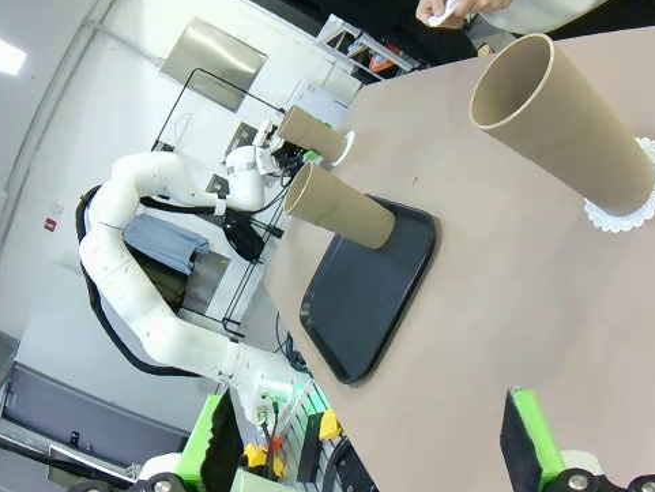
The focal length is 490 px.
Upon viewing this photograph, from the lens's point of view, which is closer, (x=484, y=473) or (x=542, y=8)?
(x=484, y=473)

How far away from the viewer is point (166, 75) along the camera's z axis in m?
4.180

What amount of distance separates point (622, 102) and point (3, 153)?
13.697 ft

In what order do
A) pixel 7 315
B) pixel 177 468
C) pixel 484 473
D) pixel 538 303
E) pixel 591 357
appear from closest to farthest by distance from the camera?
pixel 177 468, pixel 591 357, pixel 484 473, pixel 538 303, pixel 7 315

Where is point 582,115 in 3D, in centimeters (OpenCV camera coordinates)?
(17.6, -9.4, 30.5)

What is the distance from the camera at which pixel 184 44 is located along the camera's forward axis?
418.0 cm

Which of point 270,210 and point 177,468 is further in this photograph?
point 270,210

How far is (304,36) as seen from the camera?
14.659 ft

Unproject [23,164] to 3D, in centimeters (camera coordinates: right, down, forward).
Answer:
(-264.2, -72.9, 369.4)

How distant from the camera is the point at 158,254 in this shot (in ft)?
13.883

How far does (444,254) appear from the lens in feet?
1.977

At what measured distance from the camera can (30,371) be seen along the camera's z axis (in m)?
4.131

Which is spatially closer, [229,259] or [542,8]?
[542,8]

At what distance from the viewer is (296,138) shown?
44.71 inches

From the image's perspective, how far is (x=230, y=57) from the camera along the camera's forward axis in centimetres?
431.5

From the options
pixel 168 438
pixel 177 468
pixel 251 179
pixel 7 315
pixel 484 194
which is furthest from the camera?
pixel 168 438

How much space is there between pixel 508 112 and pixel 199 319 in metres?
4.546

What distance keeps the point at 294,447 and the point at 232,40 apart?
410.5 cm

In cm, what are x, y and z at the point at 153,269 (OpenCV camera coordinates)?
(-156.3, 19.6, 423.7)

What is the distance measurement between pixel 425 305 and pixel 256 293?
13.989 feet

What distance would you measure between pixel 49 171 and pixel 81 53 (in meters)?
1.088

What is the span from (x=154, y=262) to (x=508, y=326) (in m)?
4.173

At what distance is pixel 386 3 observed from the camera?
2274 mm
